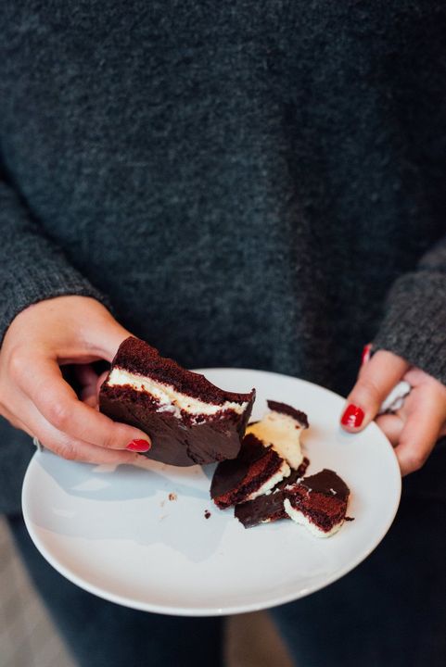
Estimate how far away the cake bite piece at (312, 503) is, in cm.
48.5
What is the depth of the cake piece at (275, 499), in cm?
49.0
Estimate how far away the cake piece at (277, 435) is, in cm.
53.2
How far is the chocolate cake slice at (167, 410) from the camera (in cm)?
49.0
